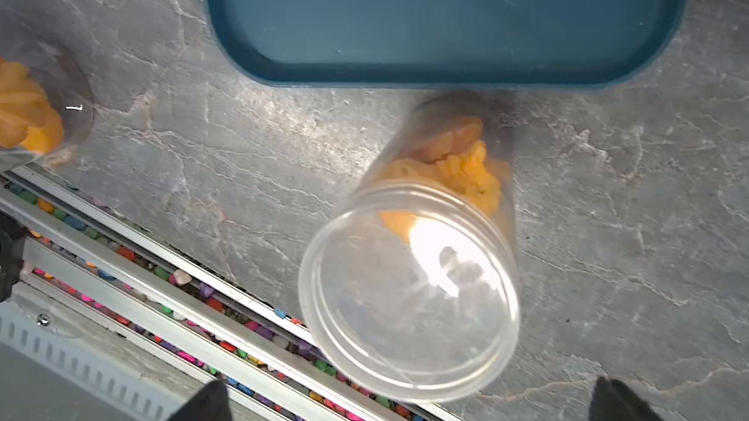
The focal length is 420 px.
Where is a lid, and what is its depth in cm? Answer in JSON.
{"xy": [421, 231], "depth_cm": 12.5}
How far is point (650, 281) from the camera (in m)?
0.23
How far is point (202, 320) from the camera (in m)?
0.30
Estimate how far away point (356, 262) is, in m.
0.12
